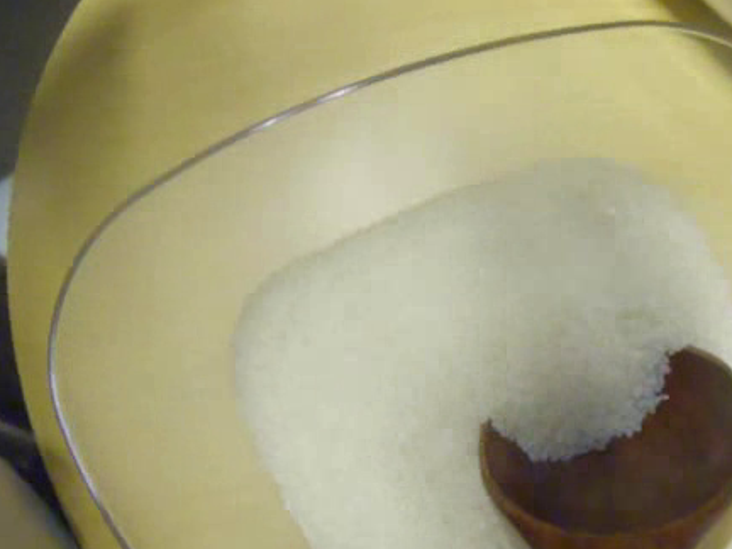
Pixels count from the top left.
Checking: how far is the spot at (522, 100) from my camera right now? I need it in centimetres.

20.8 centimetres.

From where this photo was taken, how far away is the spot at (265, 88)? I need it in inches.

8.9 inches.

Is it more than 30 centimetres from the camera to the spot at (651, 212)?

No.

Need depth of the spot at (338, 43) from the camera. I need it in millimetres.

225 millimetres.

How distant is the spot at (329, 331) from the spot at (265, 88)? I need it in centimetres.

12.7 centimetres.

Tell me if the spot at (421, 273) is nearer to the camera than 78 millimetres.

No.

